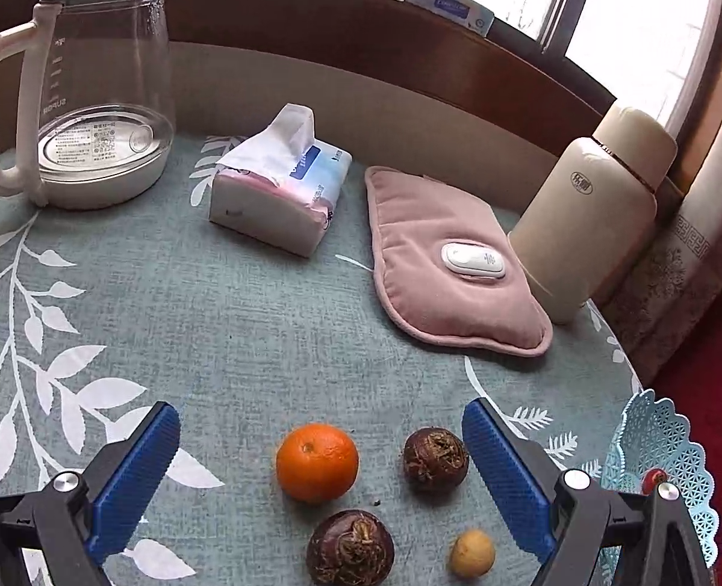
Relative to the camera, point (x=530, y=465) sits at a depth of 79 mm.
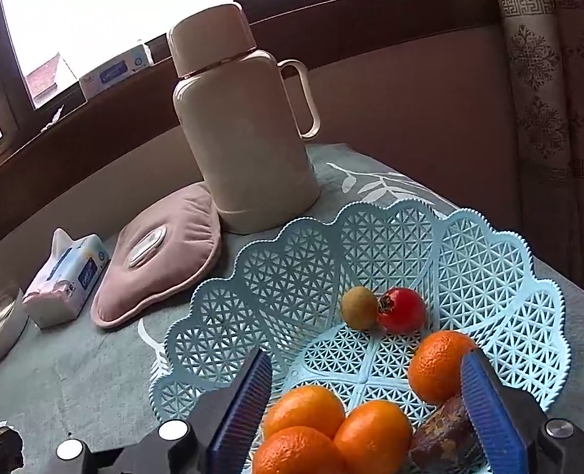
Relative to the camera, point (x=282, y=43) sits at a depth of 597 mm.
